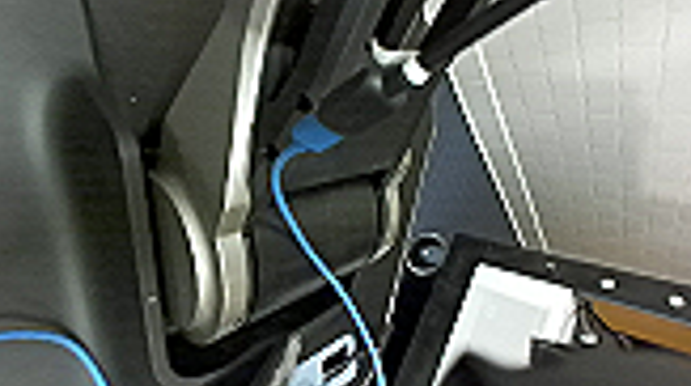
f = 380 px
distance camera to the point at (498, 218): 1655 millimetres.
true distance the point at (332, 256) to the point at (532, 188): 1436 millimetres.
the point at (676, 205) camera range: 1212 millimetres.
